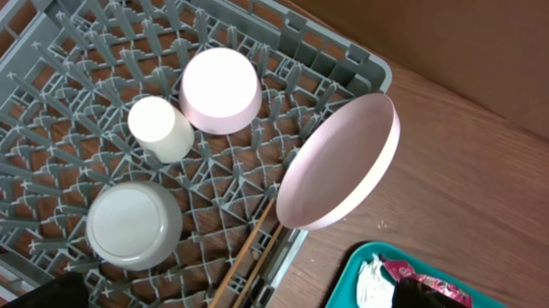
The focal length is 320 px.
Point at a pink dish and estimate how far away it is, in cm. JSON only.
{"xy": [340, 165], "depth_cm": 38.7}
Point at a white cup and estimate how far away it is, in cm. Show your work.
Pixel: (135, 214)
Opposite edges: (86, 226), (181, 226)
Size in the image = 181 - 86 = 95 px
Real size ~ 11.1 cm
Depth = focal length * real size / size in the image = 320 * 11.1 / 95 = 37.4 cm
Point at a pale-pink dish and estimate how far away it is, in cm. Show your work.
Pixel: (219, 91)
Opposite edges: (220, 48), (220, 133)
Size in the image = 133 - 48 = 85 px
Real size ~ 11.2 cm
Depth = focal length * real size / size in the image = 320 * 11.2 / 85 = 42.2 cm
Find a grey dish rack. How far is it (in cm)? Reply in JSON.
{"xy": [31, 146], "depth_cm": 47.9}
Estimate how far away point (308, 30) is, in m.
0.437
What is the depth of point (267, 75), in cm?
50.4
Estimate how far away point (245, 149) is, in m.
0.478
